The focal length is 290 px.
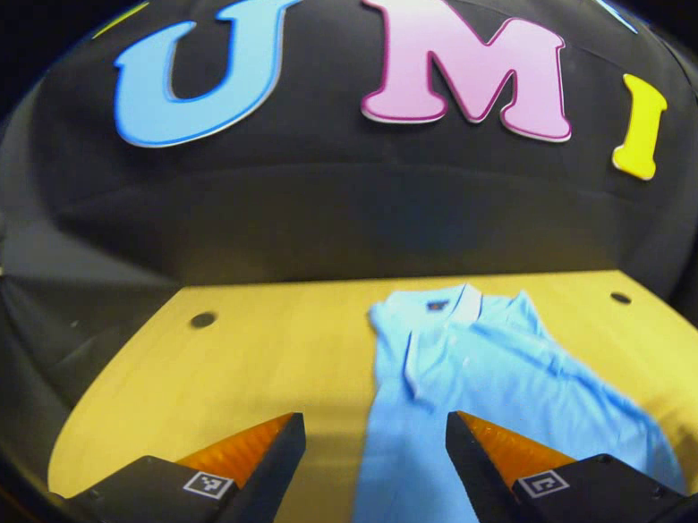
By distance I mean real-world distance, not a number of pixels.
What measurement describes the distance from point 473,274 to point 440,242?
0.112 metres

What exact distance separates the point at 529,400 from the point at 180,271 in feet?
2.094

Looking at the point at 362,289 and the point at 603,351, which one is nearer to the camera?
the point at 603,351

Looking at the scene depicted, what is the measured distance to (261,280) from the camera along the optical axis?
547 mm

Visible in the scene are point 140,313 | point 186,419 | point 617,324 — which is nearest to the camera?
point 186,419

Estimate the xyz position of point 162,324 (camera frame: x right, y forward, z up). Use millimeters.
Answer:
(-344, 436, -116)

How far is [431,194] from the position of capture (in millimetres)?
430

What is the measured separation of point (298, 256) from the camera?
1.683 feet

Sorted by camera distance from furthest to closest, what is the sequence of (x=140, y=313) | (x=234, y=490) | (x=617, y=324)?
1. (x=140, y=313)
2. (x=617, y=324)
3. (x=234, y=490)

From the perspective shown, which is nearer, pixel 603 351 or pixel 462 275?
pixel 603 351

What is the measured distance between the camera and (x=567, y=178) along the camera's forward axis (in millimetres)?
391

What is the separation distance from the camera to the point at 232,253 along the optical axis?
1.663 ft

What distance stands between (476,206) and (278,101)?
14.07 inches

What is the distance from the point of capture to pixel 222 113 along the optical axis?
0.329 metres

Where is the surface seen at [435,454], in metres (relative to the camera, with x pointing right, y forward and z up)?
(0.071, 0.192, -0.191)

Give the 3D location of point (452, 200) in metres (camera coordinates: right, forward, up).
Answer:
(0.162, 0.436, 0.114)

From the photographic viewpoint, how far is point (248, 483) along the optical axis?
0.214ft

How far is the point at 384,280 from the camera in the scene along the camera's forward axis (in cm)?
53.3

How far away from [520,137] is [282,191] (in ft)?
1.262

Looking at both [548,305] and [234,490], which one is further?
[548,305]

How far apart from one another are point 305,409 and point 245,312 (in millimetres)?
248

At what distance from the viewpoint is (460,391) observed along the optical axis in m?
0.260

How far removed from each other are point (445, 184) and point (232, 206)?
0.338m
